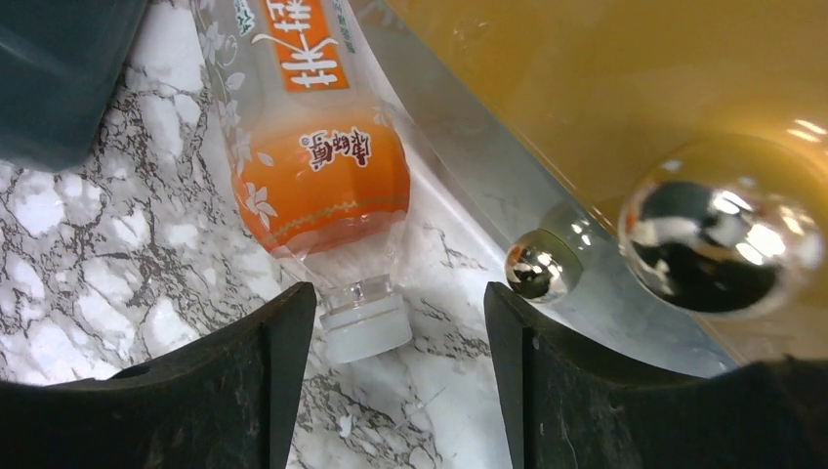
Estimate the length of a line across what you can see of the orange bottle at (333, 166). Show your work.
Physical size ≈ 5.2 cm
Opposite edges: (233, 189), (403, 151)
Size in the image = √((403 - 233)² + (189 - 151)²) = 174 px
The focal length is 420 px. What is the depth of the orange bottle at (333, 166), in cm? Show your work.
Distance from the camera = focal length × physical size / size in the image = 420 × 5.2 / 174 = 12.6 cm
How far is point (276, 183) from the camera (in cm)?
12.1
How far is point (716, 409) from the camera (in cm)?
4.1
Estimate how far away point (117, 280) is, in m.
0.189
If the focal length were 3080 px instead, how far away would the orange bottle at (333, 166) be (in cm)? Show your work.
Distance from the camera = focal length × physical size / size in the image = 3080 × 5.2 / 174 = 92.0 cm
